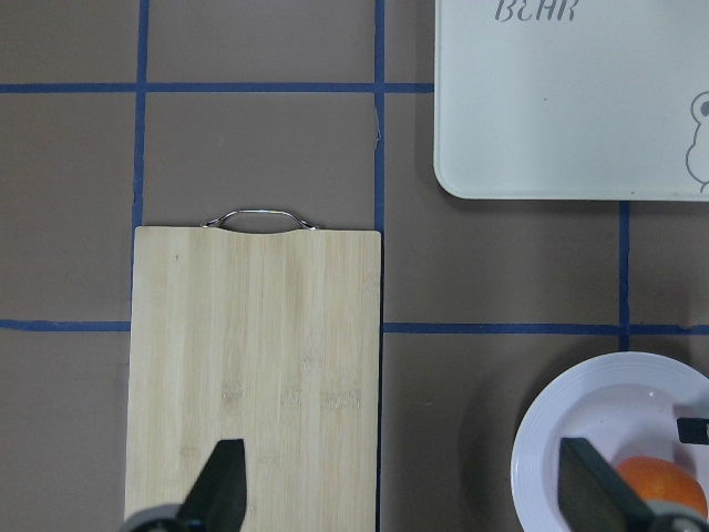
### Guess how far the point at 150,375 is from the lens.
Roughly 19.2 in.

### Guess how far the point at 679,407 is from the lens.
Roughly 18.6 in.

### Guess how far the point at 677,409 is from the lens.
Roughly 18.7 in.

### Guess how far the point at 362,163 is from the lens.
Roughly 19.9 in.

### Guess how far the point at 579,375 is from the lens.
Roughly 18.3 in.

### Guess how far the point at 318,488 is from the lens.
Roughly 18.9 in.

